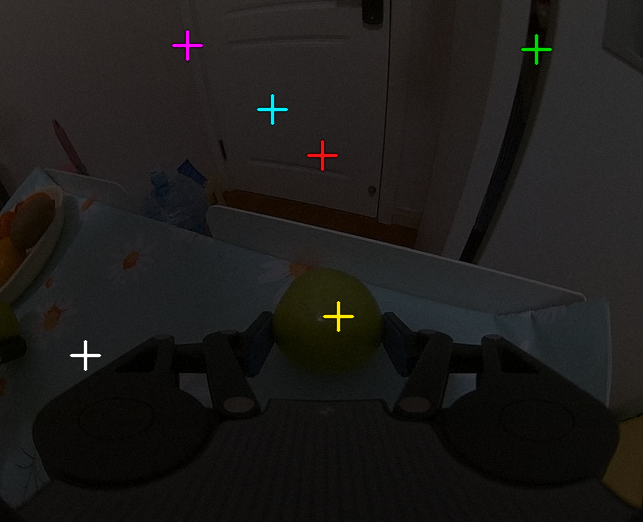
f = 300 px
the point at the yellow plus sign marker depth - 11.9 cm
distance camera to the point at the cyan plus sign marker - 109.9 cm
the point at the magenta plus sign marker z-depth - 94.3 cm
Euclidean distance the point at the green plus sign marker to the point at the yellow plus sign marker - 19.4 cm
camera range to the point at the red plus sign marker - 118.7 cm
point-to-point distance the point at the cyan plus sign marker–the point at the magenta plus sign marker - 49.2 cm
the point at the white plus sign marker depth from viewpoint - 16.0 cm
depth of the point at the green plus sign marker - 11.8 cm
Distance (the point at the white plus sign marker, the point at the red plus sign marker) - 113.9 cm
